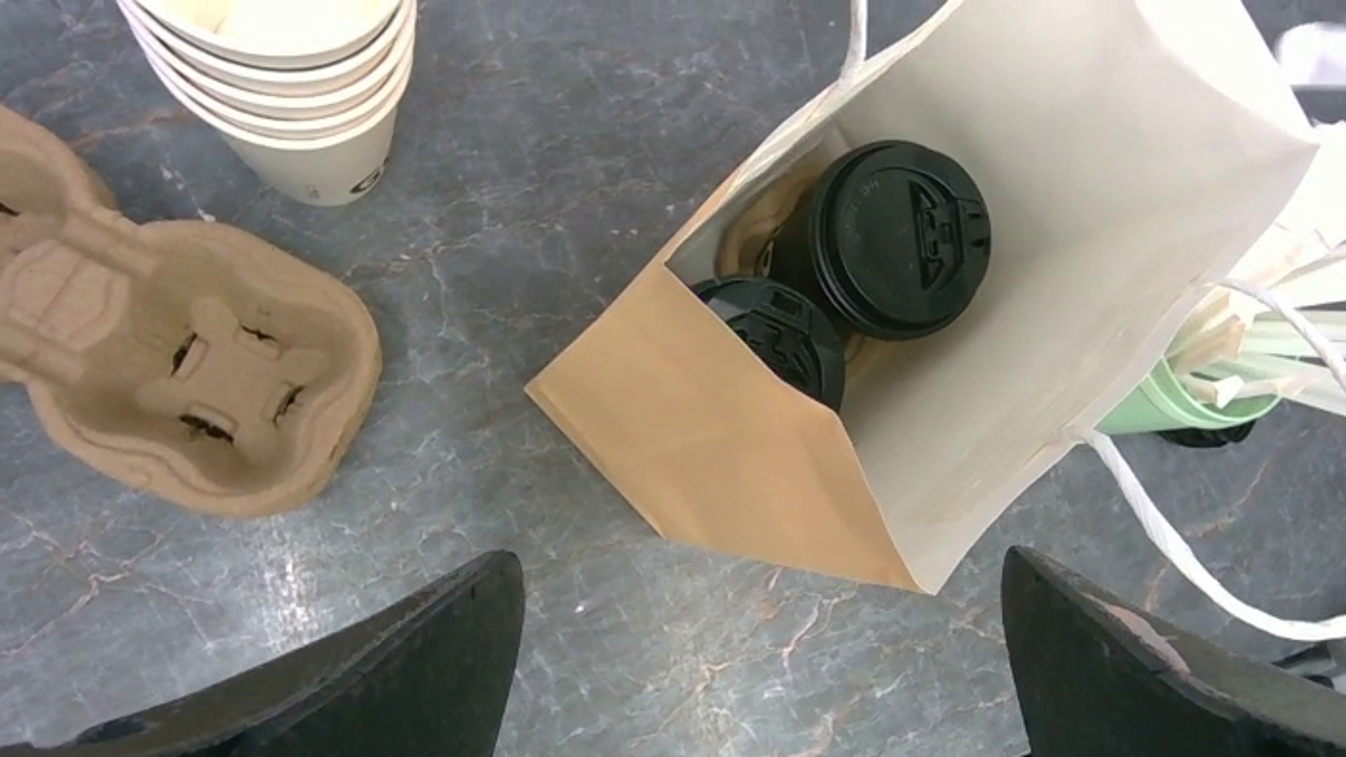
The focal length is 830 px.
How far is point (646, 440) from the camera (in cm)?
32.6
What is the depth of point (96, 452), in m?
0.303
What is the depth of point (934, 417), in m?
0.317
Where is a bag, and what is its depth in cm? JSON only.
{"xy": [1110, 106], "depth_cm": 30.9}
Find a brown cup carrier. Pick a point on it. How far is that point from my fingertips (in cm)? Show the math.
Where the fingertips would meet: at (758, 568), depth ~ 14.9 cm
Brown cup carrier: at (189, 346), depth ~ 35.0 cm
Ahead = object depth - fingertip depth = 35.0 - 14.9 = 20.1 cm
Right of the fingertips ~ -24.5 cm
Down from the fingertips ~ -6.8 cm
Distance = sqrt(ahead**2 + right**2 + down**2) = sqrt(20.1**2 + (-24.5)**2 + (-6.8)**2) = 32.4 cm
